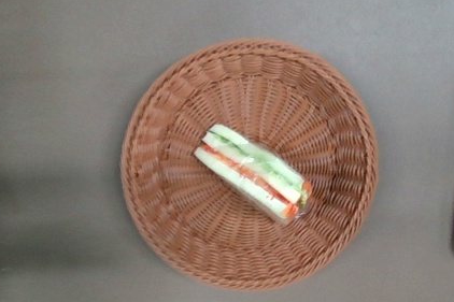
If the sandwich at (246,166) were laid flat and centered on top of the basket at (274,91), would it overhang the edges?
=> No
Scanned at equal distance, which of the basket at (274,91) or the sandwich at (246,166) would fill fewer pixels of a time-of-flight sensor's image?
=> The sandwich
